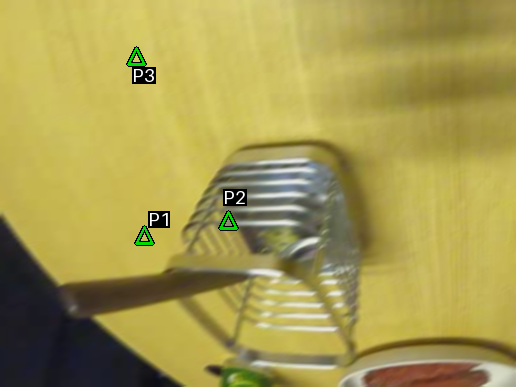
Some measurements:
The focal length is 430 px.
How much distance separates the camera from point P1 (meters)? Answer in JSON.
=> {"answer_m": 0.353}
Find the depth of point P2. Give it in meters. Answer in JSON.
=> {"answer_m": 0.215}
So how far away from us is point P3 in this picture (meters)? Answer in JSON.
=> {"answer_m": 0.237}
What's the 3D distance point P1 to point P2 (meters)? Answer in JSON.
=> {"answer_m": 0.163}
